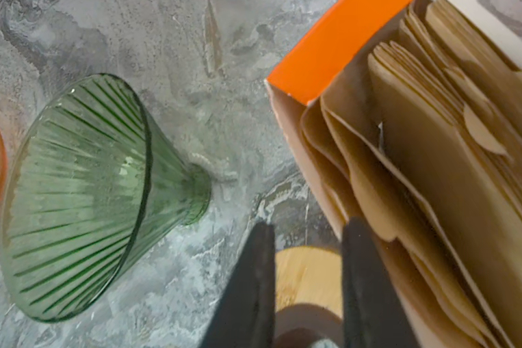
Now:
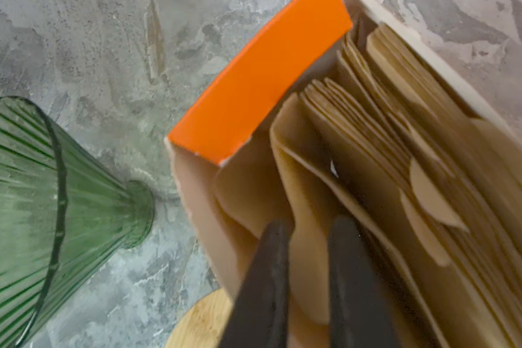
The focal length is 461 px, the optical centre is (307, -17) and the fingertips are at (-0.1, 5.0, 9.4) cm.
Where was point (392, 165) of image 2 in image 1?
[447, 110]
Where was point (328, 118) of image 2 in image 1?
[393, 73]
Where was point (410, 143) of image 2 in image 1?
[463, 92]
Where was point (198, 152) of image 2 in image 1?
[290, 93]
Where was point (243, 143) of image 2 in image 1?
[326, 89]
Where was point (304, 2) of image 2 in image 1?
out of view
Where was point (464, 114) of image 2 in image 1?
[510, 69]
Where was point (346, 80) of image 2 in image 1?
[408, 43]
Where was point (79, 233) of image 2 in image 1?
[159, 192]
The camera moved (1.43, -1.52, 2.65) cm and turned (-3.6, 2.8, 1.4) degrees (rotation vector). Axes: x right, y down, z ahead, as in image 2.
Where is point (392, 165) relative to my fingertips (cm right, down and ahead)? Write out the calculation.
Match in image 1: (447, 110)
Lens distortion: small
With the camera's turn undone = (447, 110) rotated by (3.6, -2.8, -1.4) degrees = (423, 75)
Disparity in y = 75 - 165 = -90 px
Pixels from centre = 75 - (-17) = 92 px
Depth = (focal length × move down - pixels from centre × move ahead) / disparity = (461 × (-1.52) - 92 × 2.65) / (-90) = (-700.72 - 243.8) / (-90) = -944.52 / (-90) = 10.5 cm
Right of the camera ≈ 1.9 cm
Down from the camera ≈ 3.9 cm
Offset = (right, down, depth) - fingertips = (1.9, 3.9, 10.5) - (-0.1, 5.0, 9.4) = (2.0, -1.1, 1.1) cm
Would the fingertips close on that exact spot? maybe
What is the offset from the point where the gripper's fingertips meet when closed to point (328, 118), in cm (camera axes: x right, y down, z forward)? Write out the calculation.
Match in image 1: (393, 73)
Lens distortion: small
With the camera's turn undone = (393, 73) rotated by (3.6, -2.8, -1.4) degrees = (371, 41)
Disparity in y = 41 - 118 = -77 px
Pixels from centre = 41 - (-17) = 58 px
Depth = (focal length × move down - pixels from centre × move ahead) / disparity = (461 × (-1.52) - 58 × 2.65) / (-77) = (-700.72 - 153.7) / (-77) = -854.42 / (-77) = 11.1 cm
Right of the camera ≈ 0.5 cm
Down from the camera ≈ 3.1 cm
Offset = (right, down, depth) - fingertips = (0.5, 3.1, 11.1) - (-0.1, 5.0, 9.4) = (0.6, -1.9, 1.7) cm
Would the fingertips close on that exact spot? no
